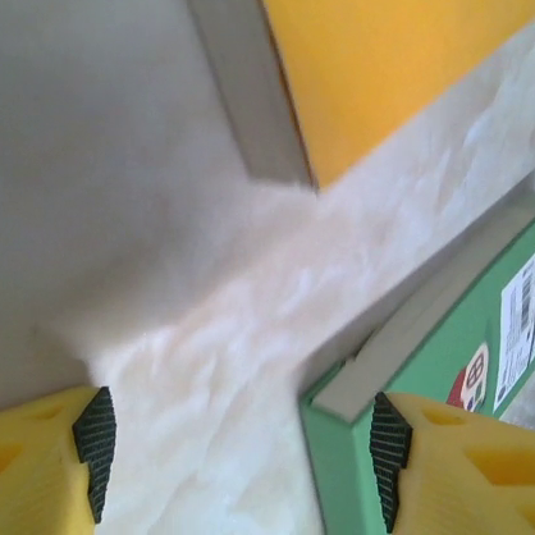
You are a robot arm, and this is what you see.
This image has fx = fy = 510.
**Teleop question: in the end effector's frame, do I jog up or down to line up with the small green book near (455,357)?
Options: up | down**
down

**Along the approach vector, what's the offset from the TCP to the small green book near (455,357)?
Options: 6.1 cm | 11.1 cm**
6.1 cm

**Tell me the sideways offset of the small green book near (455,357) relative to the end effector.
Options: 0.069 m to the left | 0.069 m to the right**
0.069 m to the right

